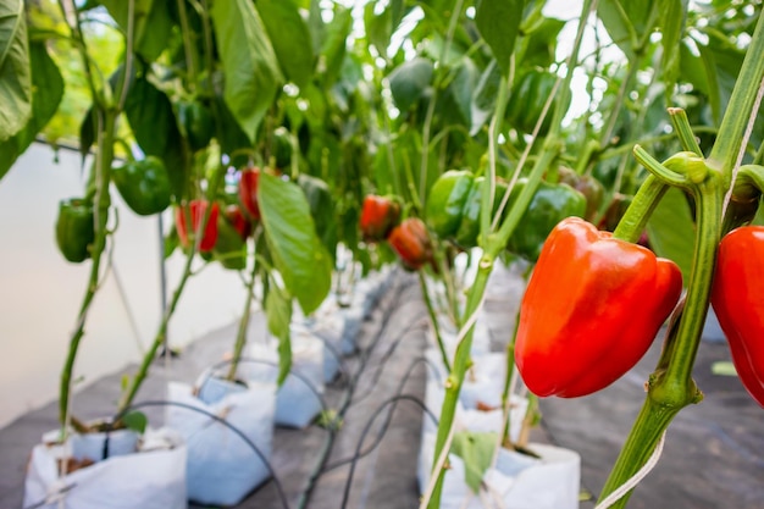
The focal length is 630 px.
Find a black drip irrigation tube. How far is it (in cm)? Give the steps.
Location: (388, 416)
Endpoints: (326, 471), (432, 365)
Span in pixels = sqrt((432 - 326)^2 + (471 - 365)^2) = 150 px
Physical span ≈ 25.2 cm
Distance from the camera = focal length * physical span / span in pixels = 630 * 25.2 / 150 = 105.8 cm
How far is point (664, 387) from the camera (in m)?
0.335
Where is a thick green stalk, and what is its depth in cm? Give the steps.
Location: (681, 350)
Endpoints: (623, 507), (720, 175)
Span in pixels = sqrt((720 - 623)^2 + (507 - 175)^2) = 346 px
Physical span ≈ 18.1 cm
Distance from the camera = focal length * physical span / span in pixels = 630 * 18.1 / 346 = 33.0 cm
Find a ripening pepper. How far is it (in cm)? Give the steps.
Location: (591, 310)
Endpoints: (535, 393), (635, 244)
Span in pixels = sqrt((635 - 535)^2 + (393 - 244)^2) = 179 px
Physical span ≈ 10.3 cm
Distance from the camera = focal length * physical span / span in pixels = 630 * 10.3 / 179 = 36.3 cm
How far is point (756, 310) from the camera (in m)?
0.316
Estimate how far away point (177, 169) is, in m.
0.921
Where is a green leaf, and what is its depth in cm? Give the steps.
Location: (294, 241)
Endpoints: (270, 175), (317, 306)
Span in pixels = sqrt((317 - 270)^2 + (306 - 175)^2) = 139 px
Physical span ≈ 17.1 cm
Distance from the camera = focal length * physical span / span in pixels = 630 * 17.1 / 139 = 77.5 cm
